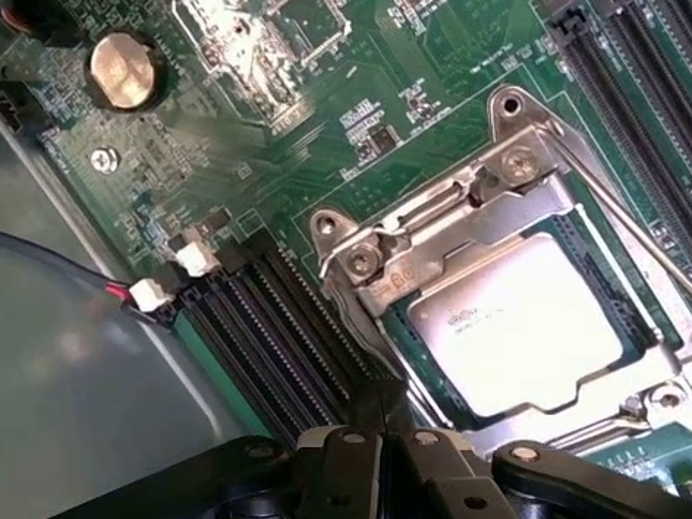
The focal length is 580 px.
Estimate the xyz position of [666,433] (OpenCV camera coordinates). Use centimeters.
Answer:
(8.5, 4.6, 15.4)

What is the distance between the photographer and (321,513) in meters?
0.085

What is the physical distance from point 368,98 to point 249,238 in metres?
0.048

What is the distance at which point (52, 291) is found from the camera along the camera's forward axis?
15.5 centimetres

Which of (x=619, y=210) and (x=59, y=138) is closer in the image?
(x=619, y=210)

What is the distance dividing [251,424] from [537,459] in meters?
0.105

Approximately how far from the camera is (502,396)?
154 millimetres

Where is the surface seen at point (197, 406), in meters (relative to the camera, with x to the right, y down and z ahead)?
(-0.046, 0.046, 0.179)

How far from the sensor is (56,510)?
12.6 cm

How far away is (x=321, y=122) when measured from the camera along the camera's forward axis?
0.151 meters

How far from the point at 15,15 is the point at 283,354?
11.3cm

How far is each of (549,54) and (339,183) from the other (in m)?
0.060

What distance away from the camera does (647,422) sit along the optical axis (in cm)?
15.0

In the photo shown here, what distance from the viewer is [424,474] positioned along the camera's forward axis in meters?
0.100

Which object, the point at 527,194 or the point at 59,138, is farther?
the point at 59,138

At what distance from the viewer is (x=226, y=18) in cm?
14.9

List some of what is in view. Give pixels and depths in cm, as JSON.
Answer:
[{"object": "green motherboard", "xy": [348, 50], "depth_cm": 14.4}]

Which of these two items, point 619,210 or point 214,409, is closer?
point 619,210
